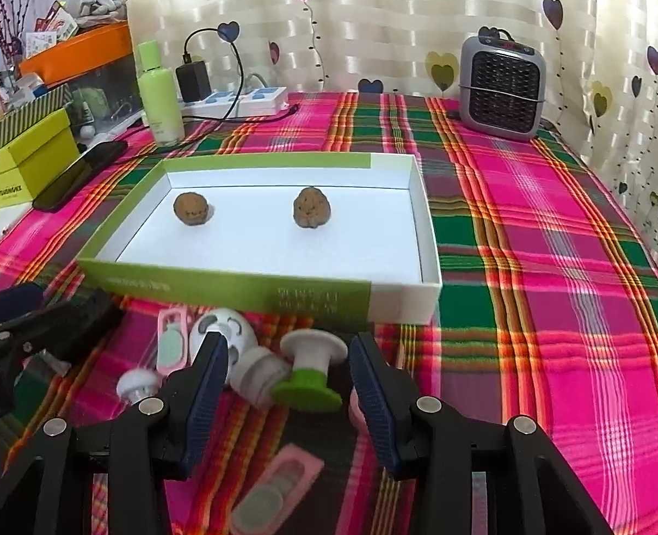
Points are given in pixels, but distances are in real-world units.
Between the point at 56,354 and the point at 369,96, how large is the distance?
55.0 cm

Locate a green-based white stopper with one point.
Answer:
[311, 371]

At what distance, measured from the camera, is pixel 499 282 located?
213 millimetres

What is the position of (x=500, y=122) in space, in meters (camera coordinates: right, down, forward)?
(0.232, -0.186, 0.370)

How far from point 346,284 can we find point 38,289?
18.8 cm

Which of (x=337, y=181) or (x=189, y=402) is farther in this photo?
(x=337, y=181)

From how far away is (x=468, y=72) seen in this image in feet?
1.147

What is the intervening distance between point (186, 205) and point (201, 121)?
29.2cm

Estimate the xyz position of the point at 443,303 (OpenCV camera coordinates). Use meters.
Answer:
(0.073, 0.023, 0.203)

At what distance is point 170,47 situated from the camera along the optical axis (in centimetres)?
51.8

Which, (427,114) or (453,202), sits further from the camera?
(427,114)

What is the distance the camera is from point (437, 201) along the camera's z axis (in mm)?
281

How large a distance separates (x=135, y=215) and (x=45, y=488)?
26.6cm

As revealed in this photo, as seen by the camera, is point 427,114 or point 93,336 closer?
point 93,336

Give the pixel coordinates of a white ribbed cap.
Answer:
(259, 376)

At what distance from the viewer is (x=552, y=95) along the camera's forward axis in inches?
19.20

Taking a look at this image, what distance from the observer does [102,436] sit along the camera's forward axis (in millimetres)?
62

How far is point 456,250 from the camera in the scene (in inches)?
9.28

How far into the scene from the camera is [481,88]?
351mm
